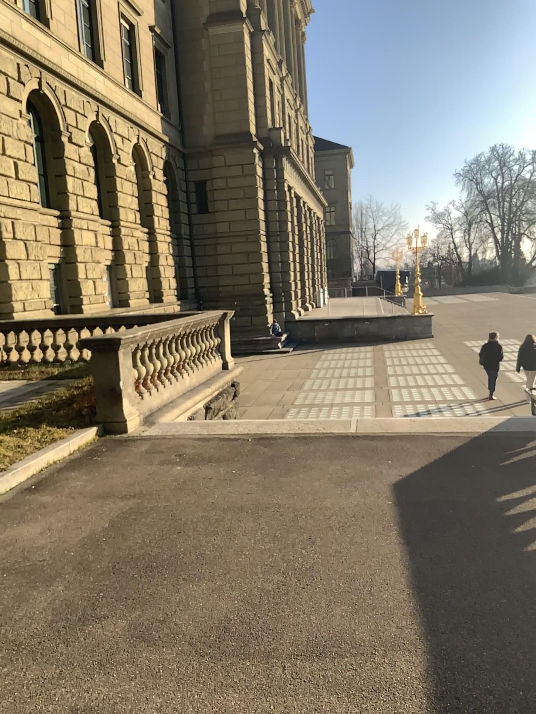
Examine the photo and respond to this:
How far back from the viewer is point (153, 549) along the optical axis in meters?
3.50

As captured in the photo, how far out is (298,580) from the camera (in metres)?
3.07

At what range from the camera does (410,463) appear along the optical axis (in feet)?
15.9

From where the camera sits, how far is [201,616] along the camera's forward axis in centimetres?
278

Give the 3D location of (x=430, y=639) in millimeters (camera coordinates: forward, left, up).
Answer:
(2527, -693, -1231)

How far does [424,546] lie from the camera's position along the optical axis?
132 inches

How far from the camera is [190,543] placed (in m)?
3.56

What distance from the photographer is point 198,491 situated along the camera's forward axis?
4.44 metres

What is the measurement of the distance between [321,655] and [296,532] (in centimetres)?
121

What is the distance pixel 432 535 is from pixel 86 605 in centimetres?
196

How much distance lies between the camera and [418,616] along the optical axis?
269cm

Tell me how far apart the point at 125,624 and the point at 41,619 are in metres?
0.42

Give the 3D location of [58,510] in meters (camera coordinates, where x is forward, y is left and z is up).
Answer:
(4.16, 1.45, -1.13)

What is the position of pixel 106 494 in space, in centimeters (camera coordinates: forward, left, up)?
(444, 120, -108)

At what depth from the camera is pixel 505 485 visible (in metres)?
4.22
